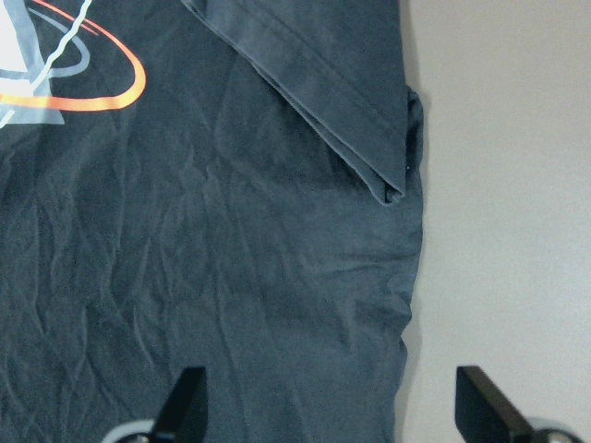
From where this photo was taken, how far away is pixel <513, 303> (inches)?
8.9
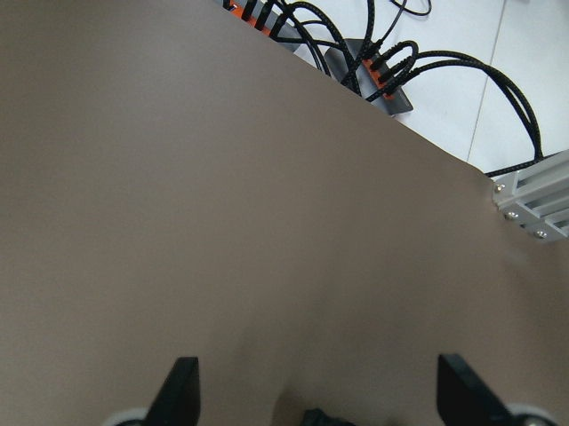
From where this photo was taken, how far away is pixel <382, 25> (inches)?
19.3
